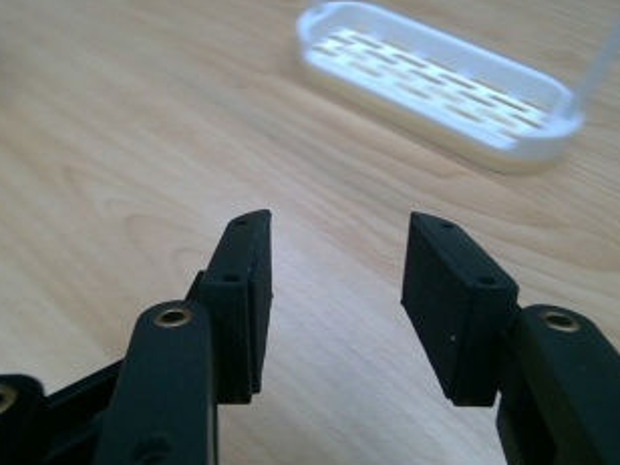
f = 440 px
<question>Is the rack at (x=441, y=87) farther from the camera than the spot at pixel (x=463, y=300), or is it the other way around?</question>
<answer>rack at (x=441, y=87)</answer>
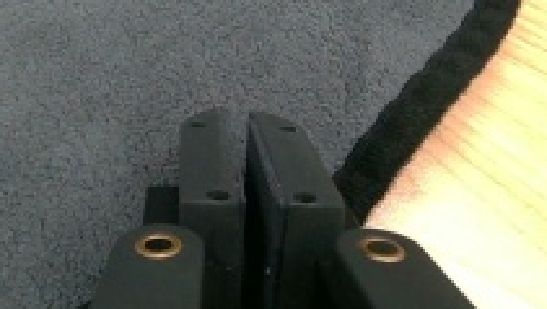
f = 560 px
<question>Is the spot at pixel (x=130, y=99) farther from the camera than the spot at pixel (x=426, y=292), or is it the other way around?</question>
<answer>spot at pixel (x=130, y=99)</answer>
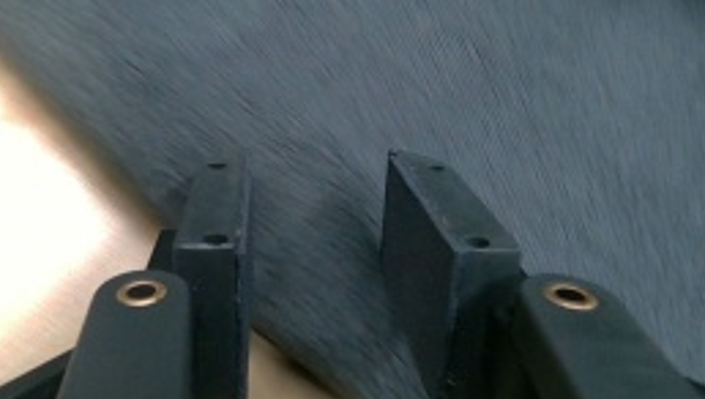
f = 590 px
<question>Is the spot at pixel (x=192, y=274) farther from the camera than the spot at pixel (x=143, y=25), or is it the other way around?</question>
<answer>spot at pixel (x=143, y=25)</answer>
